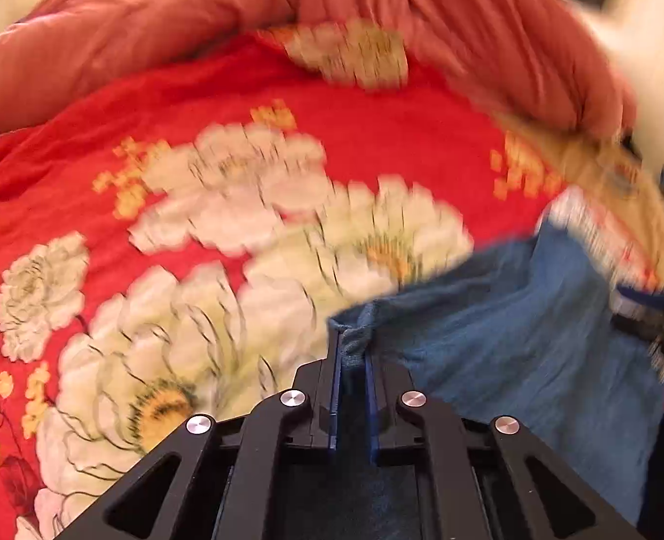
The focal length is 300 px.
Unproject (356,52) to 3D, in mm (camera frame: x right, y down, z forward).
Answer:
(28, -276, 311)

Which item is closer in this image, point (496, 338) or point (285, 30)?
point (496, 338)

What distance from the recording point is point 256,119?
287mm

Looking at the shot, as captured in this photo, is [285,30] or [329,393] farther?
[285,30]

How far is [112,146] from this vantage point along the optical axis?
0.252 m

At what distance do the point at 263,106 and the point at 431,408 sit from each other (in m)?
0.342

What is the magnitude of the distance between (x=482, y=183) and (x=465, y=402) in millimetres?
220

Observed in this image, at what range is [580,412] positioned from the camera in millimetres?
104

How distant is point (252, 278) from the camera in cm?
17.0

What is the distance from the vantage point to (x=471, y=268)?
6.64 inches

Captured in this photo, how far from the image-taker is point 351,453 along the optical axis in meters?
0.103

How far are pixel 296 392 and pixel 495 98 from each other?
54.4 cm

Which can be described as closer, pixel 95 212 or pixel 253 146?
pixel 95 212

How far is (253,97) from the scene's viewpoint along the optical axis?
0.325 m

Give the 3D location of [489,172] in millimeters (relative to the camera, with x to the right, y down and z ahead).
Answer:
(162, -102, 272)

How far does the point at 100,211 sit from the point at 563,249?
36.6 centimetres

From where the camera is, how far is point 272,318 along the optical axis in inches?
6.12
